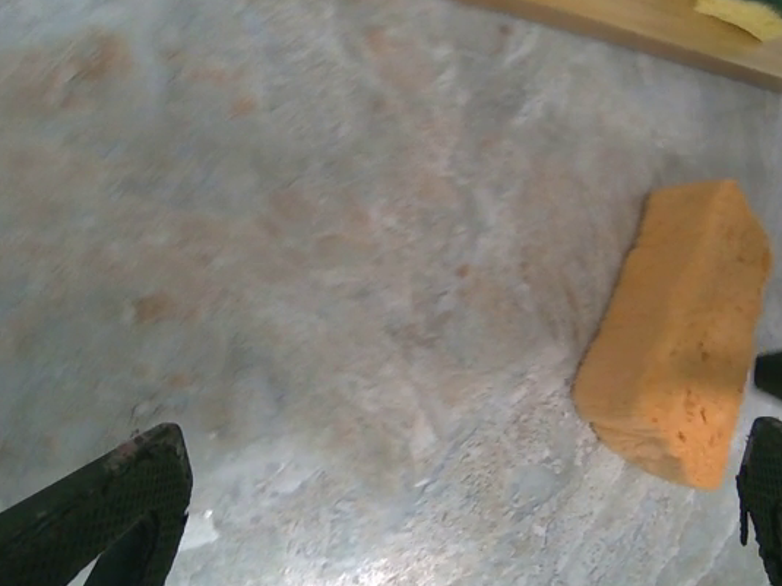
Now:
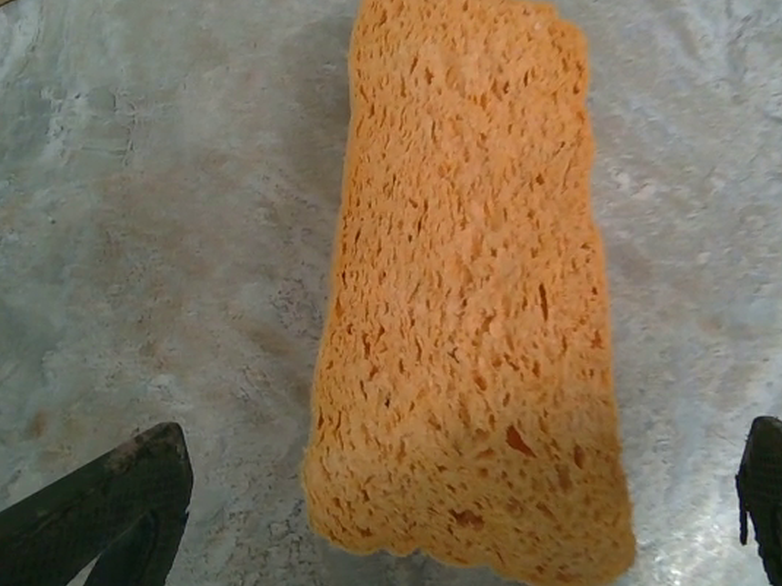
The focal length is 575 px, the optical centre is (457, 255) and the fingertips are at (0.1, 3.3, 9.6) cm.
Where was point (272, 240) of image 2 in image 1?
[590, 248]
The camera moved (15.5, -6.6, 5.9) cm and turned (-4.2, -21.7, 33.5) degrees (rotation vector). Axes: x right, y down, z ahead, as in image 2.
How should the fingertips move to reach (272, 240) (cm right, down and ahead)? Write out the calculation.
In image 1: (590, 248)
Lens distortion: small
Without the rotation = (590, 248) rotated by (4.2, 21.7, -33.5) degrees = (797, 47)
Parallax in x = 797 − 272 = 525 px
Pixels from centre = 797 − 457 = 340 px
Depth = (focal length × move right − pixels from centre × move ahead) / parallax = (575 × 15.5 − 340 × 5.9) / 525 = (8912.5 − 2006) / 525 = 6906.5 / 525 = 13.2 cm
Right of the camera = (x − centre x) × depth / focal length = (272 − 457) × 13.2 / 575 = -4.2 cm
Down from the camera = (y − centre y) × depth / focal length = (240 − 255) × 13.2 / 575 = -0.3 cm
From the fingertips = (right, down, depth) − fingertips = (-4.2, -0.3, 13.2) − (0.1, 3.3, 9.6) = (-4.3, -3.6, 3.6) cm
If I closed now, would that point be between the fingertips? no
